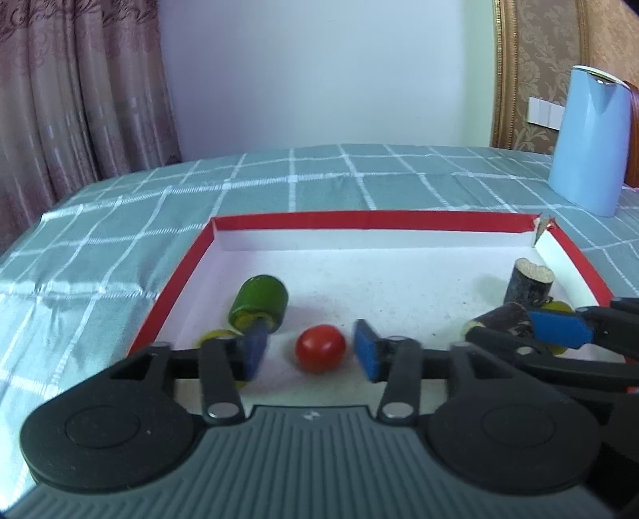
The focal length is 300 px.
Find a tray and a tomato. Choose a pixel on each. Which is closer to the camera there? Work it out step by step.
Tray: at (372, 226), depth ≈ 24.5 cm
Tomato: at (320, 347), depth ≈ 15.0 cm
Compare the depths: 15.0 < 24.5
Closer to the camera: tomato
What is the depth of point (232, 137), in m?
1.08
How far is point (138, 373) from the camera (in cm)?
7.7
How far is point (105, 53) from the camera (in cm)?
61.5
